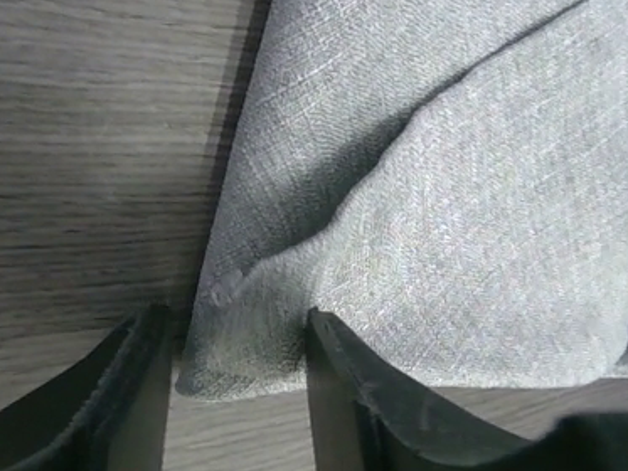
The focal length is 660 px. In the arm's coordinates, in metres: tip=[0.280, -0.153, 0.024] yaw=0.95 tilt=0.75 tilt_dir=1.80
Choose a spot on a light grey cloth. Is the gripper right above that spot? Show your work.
Light grey cloth: at (554, 189)
Going straight down, the gripper lands at: (230, 319)
Offset right in the image ≈ 0.116 m
Offset up in the image ≈ 0.015 m
Image right, in the arm's axes = (cos(yaw), sin(yaw)) = (cos(0.95), sin(0.95)) = (0.582, 0.813)
Image up, in the arm's axes = (-sin(yaw), cos(yaw)) = (-0.813, 0.582)
Move = offset right × image right + offset up × image up = 0.116 × (0.582, 0.813) + 0.015 × (-0.813, 0.582) = (0.055, 0.103) m
Target = tip + move = (0.280, -0.153) + (0.055, 0.103) = (0.335, -0.050) m
Length of the move = √(0.055² + 0.103²) = 0.117 m
Lined up (within 0.02 m)? 0.117 ≥ 0.02, so no
